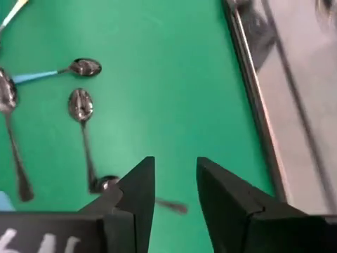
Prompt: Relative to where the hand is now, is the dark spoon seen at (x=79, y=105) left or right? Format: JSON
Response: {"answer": "left"}

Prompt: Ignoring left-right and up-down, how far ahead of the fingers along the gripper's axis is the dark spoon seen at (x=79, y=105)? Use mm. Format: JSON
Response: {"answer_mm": 264}

